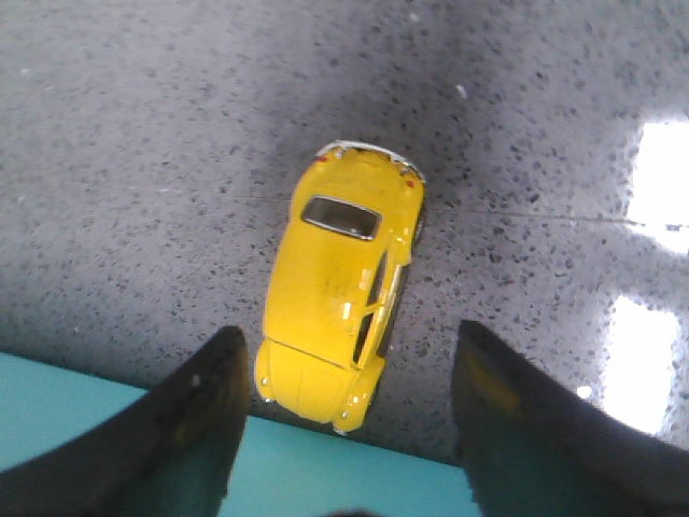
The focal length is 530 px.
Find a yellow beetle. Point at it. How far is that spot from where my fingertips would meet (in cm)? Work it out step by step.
Where the fingertips would meet: at (343, 388), depth ≈ 11.6 cm
Yellow beetle: at (355, 225), depth ≈ 17.3 cm
Forward = object depth - fingertip depth = 17.3 - 11.6 = 5.7 cm
Right of the fingertips ≈ 0.4 cm
Down from the fingertips ≈ -3.7 cm
Straight-line distance = √(forward² + right² + down²) = √(5.7² + 0.4² + (-3.7)²) = 6.8 cm
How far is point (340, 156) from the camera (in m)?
0.188
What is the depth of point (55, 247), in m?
0.256
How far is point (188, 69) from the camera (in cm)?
21.6
